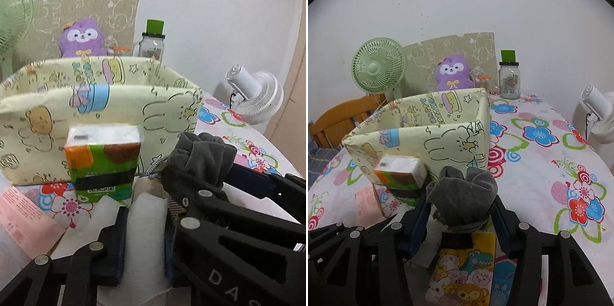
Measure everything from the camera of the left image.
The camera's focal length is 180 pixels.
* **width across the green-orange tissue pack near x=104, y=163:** 51 mm
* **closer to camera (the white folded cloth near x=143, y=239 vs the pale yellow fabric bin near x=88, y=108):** The white folded cloth
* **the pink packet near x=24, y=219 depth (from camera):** 125 mm
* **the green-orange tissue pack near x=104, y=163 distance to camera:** 124 mm
